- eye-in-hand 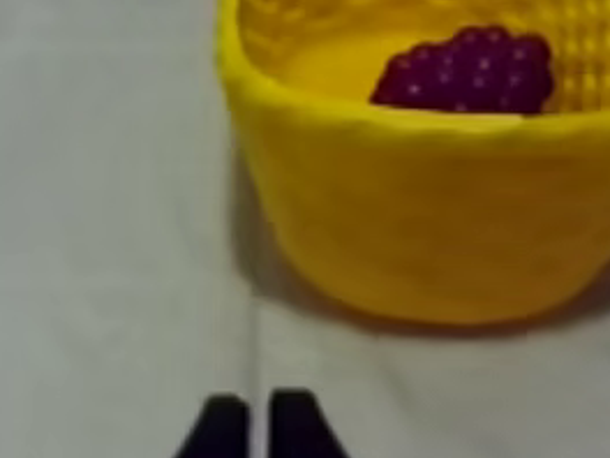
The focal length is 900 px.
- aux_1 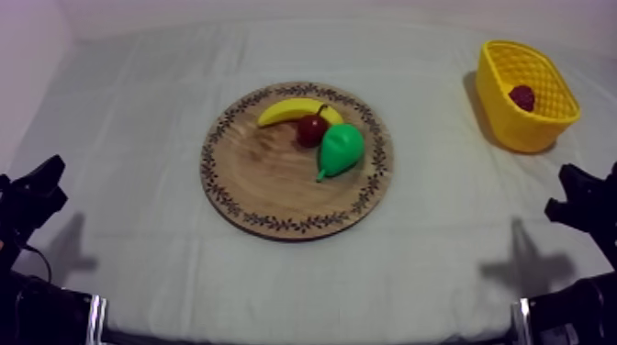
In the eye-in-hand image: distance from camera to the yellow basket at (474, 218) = 27 cm
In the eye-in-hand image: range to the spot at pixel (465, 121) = 24 cm
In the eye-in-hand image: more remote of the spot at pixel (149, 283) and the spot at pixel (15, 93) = the spot at pixel (15, 93)
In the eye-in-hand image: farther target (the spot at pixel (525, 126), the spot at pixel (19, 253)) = the spot at pixel (19, 253)
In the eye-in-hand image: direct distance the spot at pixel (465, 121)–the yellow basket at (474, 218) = 4 cm
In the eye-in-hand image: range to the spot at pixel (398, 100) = 36 cm
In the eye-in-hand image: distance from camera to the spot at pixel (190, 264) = 34 cm
